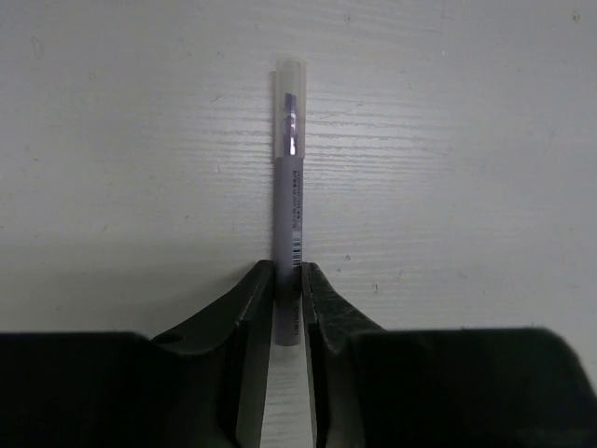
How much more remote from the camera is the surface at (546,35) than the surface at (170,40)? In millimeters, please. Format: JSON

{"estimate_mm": 31}

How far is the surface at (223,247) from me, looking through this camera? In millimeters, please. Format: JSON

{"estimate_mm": 149}

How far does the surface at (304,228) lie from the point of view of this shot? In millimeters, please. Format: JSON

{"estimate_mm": 155}

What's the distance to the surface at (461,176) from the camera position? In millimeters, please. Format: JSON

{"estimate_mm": 168}

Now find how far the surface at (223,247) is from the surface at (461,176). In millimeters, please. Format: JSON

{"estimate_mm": 112}

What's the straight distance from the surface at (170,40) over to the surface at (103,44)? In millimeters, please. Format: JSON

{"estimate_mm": 25}

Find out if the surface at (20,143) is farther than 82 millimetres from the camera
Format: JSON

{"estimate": true}

